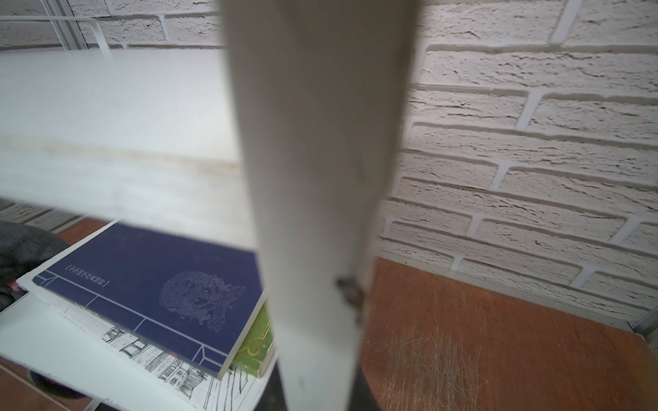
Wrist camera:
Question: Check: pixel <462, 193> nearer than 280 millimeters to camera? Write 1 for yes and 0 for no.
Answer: 0

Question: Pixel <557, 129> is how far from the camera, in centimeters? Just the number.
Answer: 30.3

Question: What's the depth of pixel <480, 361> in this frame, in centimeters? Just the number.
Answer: 32.5

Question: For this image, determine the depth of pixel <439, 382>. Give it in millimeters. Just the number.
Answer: 306

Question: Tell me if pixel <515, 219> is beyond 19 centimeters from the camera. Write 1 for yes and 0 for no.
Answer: 1

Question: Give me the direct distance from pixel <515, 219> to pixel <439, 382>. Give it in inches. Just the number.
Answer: 10.4

